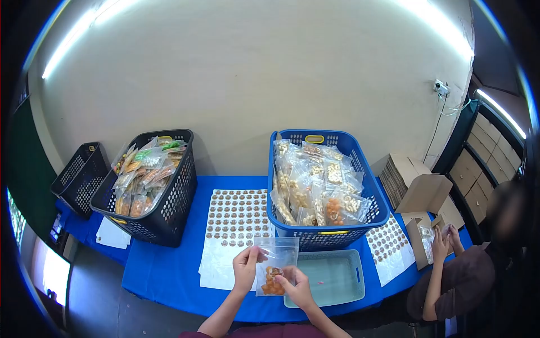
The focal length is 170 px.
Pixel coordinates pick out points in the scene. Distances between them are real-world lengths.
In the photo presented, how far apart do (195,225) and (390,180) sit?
1.22 metres

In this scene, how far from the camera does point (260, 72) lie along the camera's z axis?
695mm

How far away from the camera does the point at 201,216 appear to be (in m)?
0.81

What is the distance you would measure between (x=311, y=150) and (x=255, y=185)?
0.42 meters

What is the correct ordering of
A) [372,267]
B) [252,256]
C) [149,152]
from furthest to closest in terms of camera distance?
[149,152] → [372,267] → [252,256]

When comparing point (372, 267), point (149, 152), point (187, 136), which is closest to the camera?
point (372, 267)

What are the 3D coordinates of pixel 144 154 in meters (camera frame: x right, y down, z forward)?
(-0.628, -0.086, 0.666)

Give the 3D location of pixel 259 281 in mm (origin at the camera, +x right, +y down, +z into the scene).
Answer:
(-32, 259, 350)

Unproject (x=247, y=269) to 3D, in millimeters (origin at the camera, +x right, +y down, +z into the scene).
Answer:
(-56, 213, 329)

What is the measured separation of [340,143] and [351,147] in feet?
0.23

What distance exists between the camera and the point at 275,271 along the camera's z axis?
0.34m

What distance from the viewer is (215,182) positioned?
1036 millimetres

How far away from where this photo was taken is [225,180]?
41.38 inches

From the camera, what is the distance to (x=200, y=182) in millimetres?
1020

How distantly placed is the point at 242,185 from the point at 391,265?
3.159 ft

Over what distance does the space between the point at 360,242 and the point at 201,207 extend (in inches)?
32.91

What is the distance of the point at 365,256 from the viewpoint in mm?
644

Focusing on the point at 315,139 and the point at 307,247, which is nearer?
the point at 307,247

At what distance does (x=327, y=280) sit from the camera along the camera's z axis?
0.59 metres

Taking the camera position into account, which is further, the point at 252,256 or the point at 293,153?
the point at 293,153

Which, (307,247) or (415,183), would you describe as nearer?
(307,247)

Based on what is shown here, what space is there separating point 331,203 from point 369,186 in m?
0.20

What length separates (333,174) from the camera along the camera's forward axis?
72.7 cm
